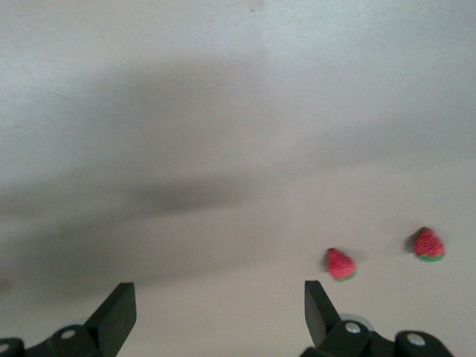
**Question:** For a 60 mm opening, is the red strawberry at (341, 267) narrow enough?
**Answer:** yep

